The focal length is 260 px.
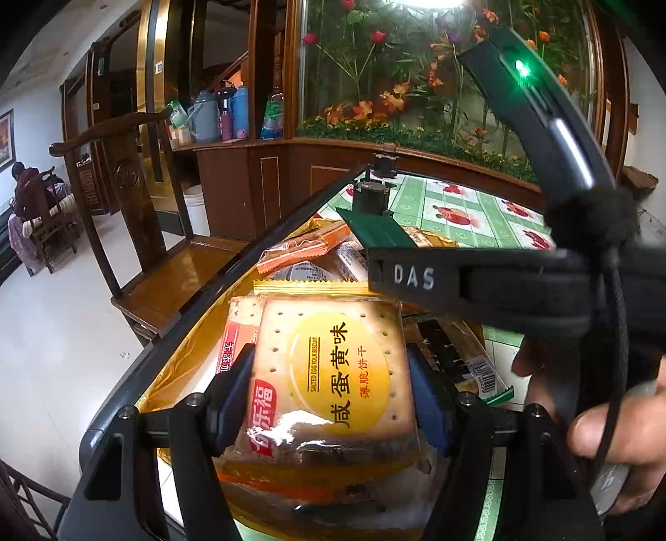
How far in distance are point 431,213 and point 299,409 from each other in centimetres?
44.6

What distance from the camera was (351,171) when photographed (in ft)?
1.981

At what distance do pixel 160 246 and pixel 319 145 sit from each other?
981 millimetres

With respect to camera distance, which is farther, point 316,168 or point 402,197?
point 316,168

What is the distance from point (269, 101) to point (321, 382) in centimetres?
156.8

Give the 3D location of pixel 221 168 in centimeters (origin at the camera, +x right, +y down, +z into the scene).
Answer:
(-66.3, -67.1, 134.3)

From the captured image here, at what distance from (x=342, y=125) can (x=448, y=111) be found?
1.907 feet

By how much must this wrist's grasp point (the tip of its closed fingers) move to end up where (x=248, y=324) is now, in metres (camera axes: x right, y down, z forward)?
(-0.047, -0.009, 0.009)

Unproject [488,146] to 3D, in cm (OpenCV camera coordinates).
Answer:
(84.5, -71.5, 104.2)

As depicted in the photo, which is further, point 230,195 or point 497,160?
point 230,195

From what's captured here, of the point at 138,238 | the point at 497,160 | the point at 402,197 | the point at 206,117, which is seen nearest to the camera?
the point at 402,197

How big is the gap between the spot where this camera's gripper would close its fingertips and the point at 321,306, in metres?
0.024

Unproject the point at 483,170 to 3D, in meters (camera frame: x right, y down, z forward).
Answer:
(0.776, -0.559, 1.054)

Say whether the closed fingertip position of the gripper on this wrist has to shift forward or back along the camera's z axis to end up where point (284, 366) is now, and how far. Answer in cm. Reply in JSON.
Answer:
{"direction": "back", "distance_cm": 3.0}

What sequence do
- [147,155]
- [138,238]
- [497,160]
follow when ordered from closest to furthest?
[138,238]
[497,160]
[147,155]

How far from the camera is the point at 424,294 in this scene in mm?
74

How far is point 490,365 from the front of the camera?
4.55 inches

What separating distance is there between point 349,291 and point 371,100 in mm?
1366

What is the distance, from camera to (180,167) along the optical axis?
1.570 m

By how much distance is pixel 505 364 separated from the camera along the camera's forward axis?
18.7cm

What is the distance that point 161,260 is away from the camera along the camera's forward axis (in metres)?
0.731

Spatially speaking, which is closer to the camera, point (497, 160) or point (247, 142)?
point (497, 160)

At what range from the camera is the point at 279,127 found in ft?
4.214

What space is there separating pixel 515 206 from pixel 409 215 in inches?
15.90

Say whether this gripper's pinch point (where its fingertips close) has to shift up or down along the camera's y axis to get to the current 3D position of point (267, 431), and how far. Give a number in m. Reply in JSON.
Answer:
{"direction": "down", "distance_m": 0.023}

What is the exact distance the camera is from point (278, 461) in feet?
0.256

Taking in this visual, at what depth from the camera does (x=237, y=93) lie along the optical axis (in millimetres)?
1196
